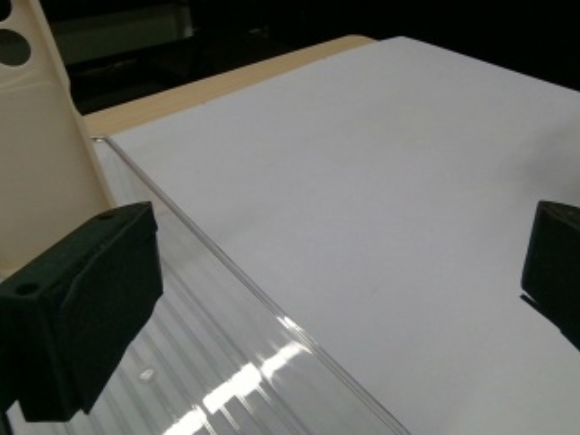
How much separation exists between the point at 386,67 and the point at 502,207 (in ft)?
0.992

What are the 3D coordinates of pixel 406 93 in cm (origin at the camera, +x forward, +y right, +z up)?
(48.6, 14.8, 15.7)

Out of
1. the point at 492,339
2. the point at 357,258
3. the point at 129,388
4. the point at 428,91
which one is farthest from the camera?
the point at 428,91

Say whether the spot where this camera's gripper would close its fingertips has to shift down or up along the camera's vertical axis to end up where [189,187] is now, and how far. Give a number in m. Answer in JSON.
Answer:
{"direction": "up", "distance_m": 0.027}

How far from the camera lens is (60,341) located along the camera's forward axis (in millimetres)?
63

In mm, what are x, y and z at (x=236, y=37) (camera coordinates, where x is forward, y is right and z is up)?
(1255, -167, 571)

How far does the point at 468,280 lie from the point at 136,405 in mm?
218

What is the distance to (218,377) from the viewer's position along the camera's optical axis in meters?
0.216

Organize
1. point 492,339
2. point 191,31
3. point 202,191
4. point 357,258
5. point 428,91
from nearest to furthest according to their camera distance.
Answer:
point 492,339 < point 357,258 < point 202,191 < point 428,91 < point 191,31

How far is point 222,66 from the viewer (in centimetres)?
108.5

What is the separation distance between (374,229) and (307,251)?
0.190 feet

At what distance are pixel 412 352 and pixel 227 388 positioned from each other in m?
0.107

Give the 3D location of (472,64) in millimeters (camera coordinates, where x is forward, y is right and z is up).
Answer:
(565, 271, 228)

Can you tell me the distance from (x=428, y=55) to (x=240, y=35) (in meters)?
0.838

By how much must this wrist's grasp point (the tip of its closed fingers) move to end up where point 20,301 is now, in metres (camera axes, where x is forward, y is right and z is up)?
(-0.052, -0.056, -0.010)

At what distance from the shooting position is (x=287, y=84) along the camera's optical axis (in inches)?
19.48

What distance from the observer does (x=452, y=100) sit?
1.557 ft

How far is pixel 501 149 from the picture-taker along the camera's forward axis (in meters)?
0.392

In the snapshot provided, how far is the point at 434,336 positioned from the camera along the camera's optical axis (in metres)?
0.235

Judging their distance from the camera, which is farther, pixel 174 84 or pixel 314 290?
pixel 174 84

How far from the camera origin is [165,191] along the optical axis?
33.7cm

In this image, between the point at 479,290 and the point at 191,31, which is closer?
the point at 479,290

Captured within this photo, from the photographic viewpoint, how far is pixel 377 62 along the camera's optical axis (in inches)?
22.01

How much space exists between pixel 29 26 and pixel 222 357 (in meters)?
0.200

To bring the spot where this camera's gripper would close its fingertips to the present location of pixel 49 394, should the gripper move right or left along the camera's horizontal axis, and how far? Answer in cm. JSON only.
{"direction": "left", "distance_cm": 5.5}

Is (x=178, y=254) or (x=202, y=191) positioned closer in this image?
(x=178, y=254)

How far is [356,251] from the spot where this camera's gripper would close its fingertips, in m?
0.180
